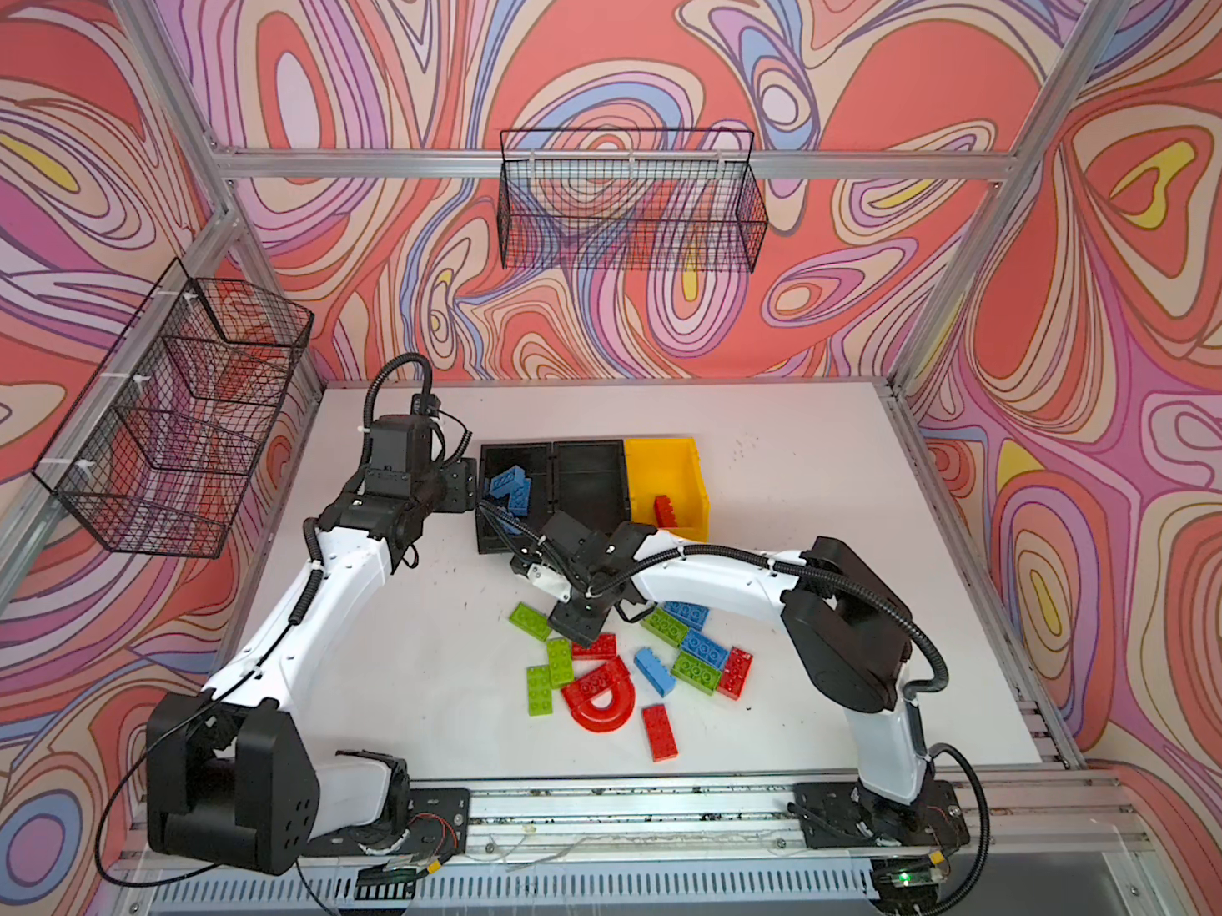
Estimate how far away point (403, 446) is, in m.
0.63
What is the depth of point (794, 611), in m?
0.50
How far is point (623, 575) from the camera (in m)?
0.64
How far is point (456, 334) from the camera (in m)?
1.20
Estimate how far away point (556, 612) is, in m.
0.80
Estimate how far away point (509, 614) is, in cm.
91.4
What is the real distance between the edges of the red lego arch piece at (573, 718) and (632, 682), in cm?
9.3
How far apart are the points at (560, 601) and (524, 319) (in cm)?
58.4
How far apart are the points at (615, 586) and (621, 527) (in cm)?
8.1
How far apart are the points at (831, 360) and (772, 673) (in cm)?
68.6
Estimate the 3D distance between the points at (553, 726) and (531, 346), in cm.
70.1
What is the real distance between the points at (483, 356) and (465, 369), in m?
0.05
